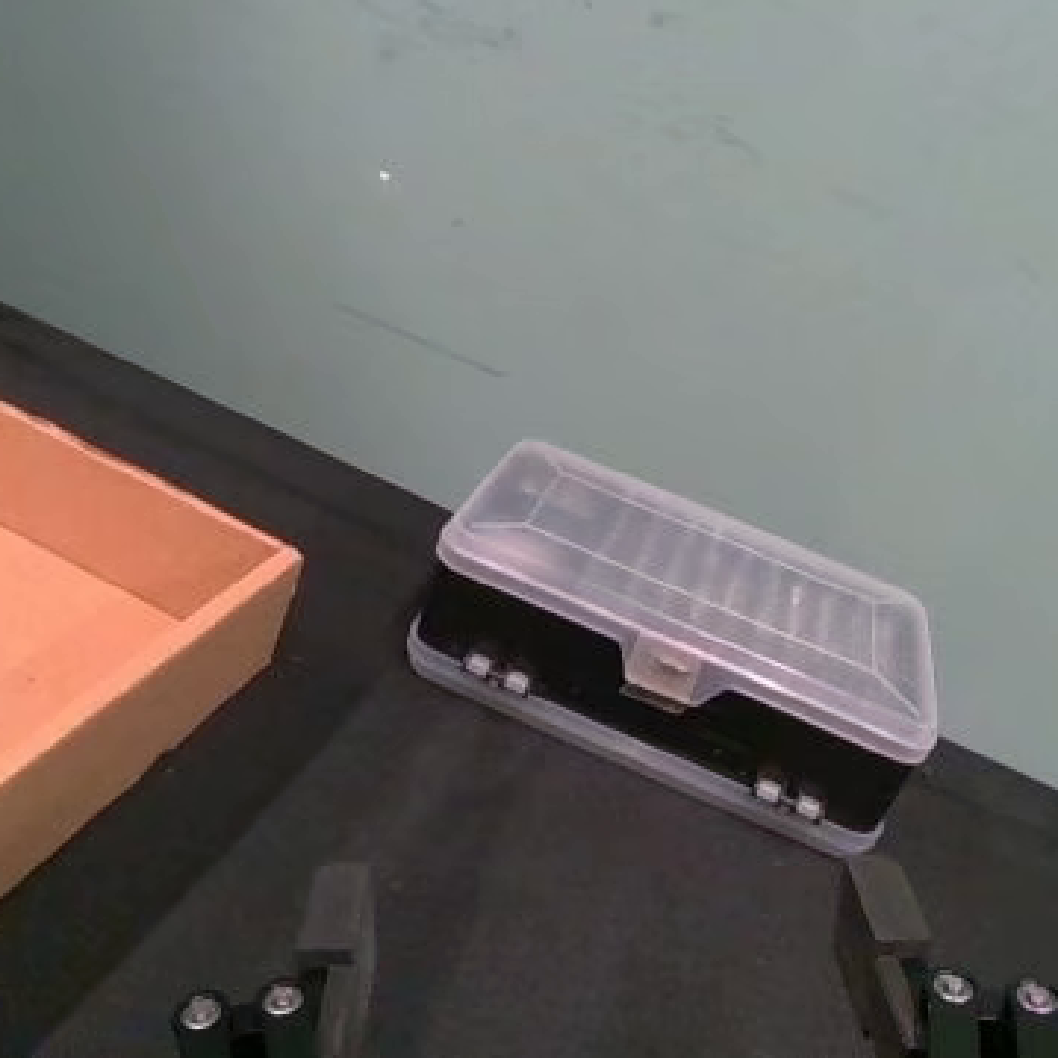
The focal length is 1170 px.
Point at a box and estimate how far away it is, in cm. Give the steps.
Location: (617, 614)
Edge pixels: (439, 539), (929, 750)
Span in the image = √((929 − 439)² + (750 − 539)²) = 533 px
Actual span ≈ 15.0 cm
Depth = focal length × actual span / span in the image = 1170 × 15.0 / 533 = 32.9 cm
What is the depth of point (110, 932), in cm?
24.5
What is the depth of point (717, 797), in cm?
34.4
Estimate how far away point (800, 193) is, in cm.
62.6
